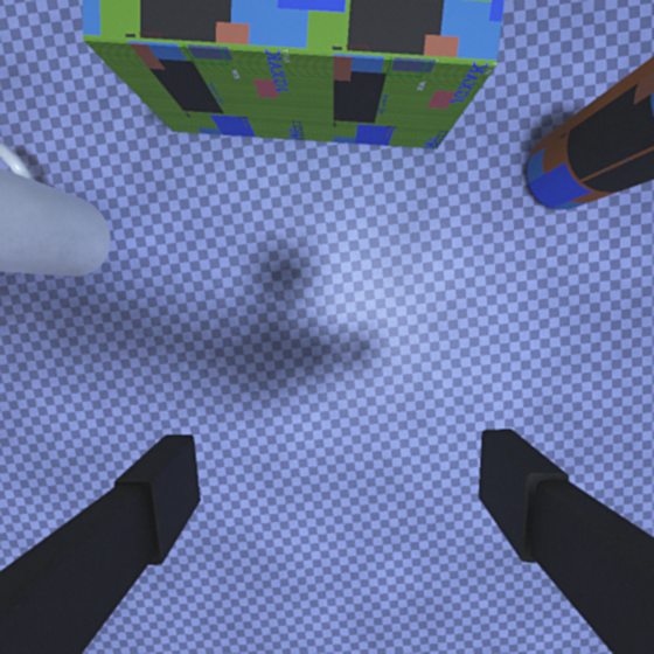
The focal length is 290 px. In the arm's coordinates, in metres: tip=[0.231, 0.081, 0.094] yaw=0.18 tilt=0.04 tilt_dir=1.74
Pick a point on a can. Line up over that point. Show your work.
Can: pixel (598, 146)
Where the gripper would land: (334, 352)
Gap right in the picture ≈ 0.170 m
Gap up in the picture ≈ 0.142 m
Picture right, in the arm's axes = (cos(yaw), sin(yaw)) = (cos(0.18), sin(0.18)) = (0.984, 0.179)
Picture up, in the arm's axes = (-sin(yaw), cos(yaw)) = (-0.179, 0.984)
Move = gap right × picture right + gap up × picture up = 0.170 × (0.984, 0.179) + 0.142 × (-0.179, 0.984) = (0.142, 0.170) m
Goal = tip + move = (0.231, 0.081) + (0.142, 0.170) = (0.373, 0.251) m
Length of the move = √(0.142² + 0.170²) = 0.222 m
Lined up before the move (within 0.02 m)? 0.222 ≥ 0.02, so no
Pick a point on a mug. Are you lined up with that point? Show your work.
Mug: pixel (47, 225)
Where the gripper would land: (334, 352)
Gap right in the picture ≈ -0.201 m
Gap up in the picture ≈ 0.108 m
Picture right, in the arm's axes = (cos(yaw), sin(yaw)) = (cos(0.18), sin(0.18)) = (0.984, 0.179)
Picture up, in the arm's axes = (-sin(yaw), cos(yaw)) = (-0.179, 0.984)
Move = gap right × picture right + gap up × picture up = -0.201 × (0.984, 0.179) + 0.108 × (-0.179, 0.984) = (-0.217, 0.070) m
Goal = tip + move = (0.231, 0.081) + (-0.217, 0.070) = (0.014, 0.151) m
Length of the move = √((-0.217)² + 0.070²) = 0.228 m
Lined up (within 0.02 m)? 0.228 ≥ 0.02, so no
